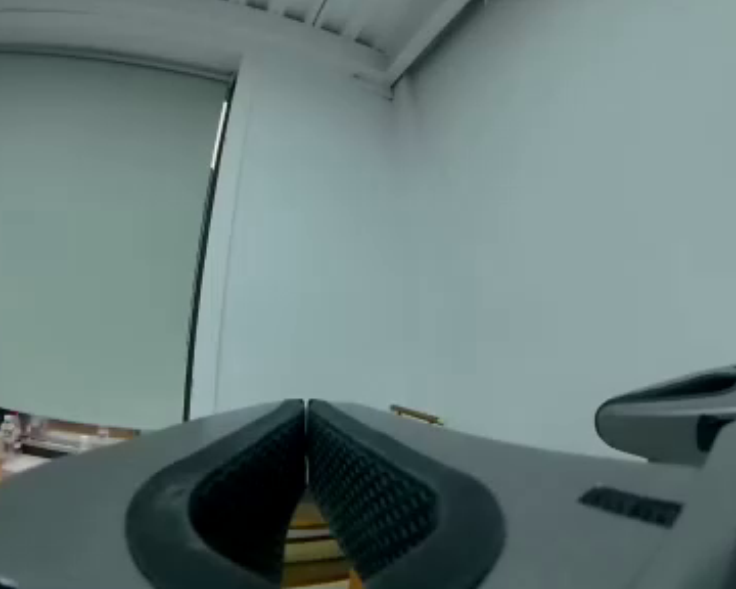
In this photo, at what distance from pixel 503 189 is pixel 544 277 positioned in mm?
418

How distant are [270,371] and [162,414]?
541 mm

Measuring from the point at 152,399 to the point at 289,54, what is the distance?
204.9cm

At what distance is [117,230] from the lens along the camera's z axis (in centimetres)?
111.2

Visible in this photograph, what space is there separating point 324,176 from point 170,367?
119.5 cm

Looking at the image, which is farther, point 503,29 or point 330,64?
point 330,64

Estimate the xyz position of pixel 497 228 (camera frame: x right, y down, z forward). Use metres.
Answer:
(0.561, -0.270, 1.300)

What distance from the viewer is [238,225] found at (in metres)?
1.253

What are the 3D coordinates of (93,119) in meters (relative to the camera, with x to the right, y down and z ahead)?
(-1.415, -0.893, 1.049)

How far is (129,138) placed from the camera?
1156 millimetres

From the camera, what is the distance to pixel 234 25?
48.23 inches

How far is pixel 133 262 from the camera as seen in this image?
3.762ft

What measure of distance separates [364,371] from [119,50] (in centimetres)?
233.5

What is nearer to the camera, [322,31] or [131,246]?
[131,246]

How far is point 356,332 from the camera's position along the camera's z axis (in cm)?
149.9

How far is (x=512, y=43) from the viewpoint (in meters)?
1.166

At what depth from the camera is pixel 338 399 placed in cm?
141.1

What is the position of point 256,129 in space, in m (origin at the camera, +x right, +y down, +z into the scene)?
(-0.541, -0.829, 1.344)

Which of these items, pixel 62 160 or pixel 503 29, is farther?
pixel 503 29

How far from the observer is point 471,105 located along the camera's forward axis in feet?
4.628

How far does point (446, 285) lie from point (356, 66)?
1446 mm
